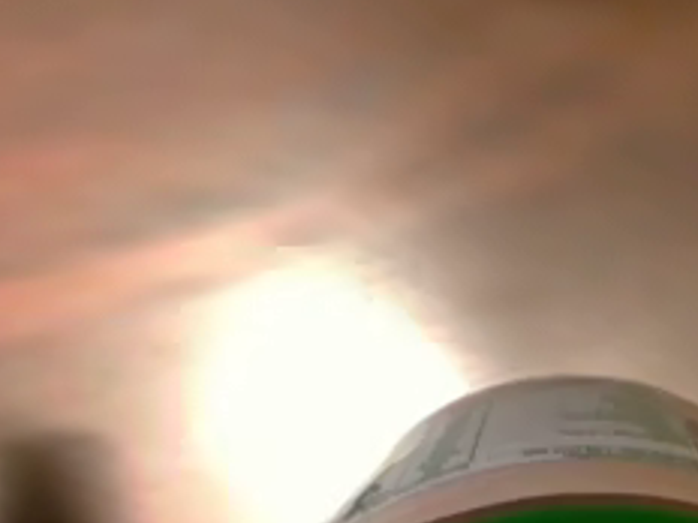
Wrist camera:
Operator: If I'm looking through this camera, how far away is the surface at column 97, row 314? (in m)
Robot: It's about 0.248 m away.
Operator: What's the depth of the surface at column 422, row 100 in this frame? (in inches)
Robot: That's 8.6 in.
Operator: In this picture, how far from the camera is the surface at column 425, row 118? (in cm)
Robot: The depth is 22.1 cm.
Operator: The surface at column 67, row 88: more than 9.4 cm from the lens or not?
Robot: yes
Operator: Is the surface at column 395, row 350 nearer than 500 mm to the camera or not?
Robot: yes
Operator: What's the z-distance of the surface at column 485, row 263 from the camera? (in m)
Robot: Roughly 0.233 m.
